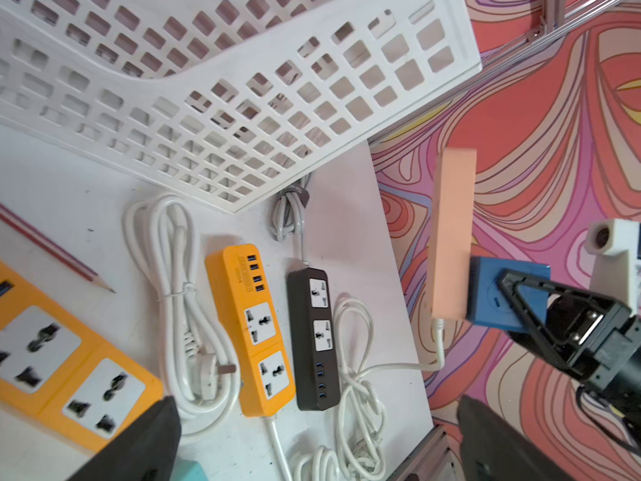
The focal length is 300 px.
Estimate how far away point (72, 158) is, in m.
0.24
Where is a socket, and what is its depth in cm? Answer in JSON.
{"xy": [309, 298], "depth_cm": 37.1}
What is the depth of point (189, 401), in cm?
22.7
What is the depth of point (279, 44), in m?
0.18
